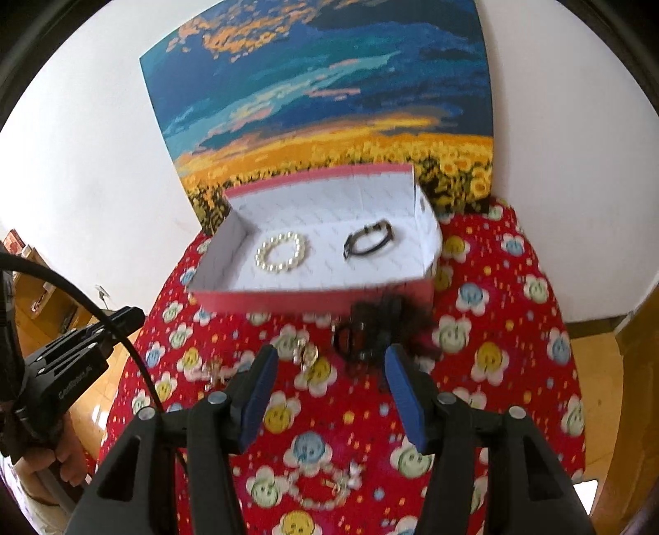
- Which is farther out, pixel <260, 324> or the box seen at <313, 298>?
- Pixel <260, 324>
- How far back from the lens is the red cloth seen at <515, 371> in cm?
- About 17.5 centimeters
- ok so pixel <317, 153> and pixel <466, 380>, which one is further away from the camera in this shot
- Pixel <317, 153>
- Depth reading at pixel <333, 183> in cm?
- About 32.0 centimeters
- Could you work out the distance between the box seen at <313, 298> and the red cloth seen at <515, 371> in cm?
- About 20.6 centimeters
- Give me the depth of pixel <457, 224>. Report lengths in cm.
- About 31.5 centimeters
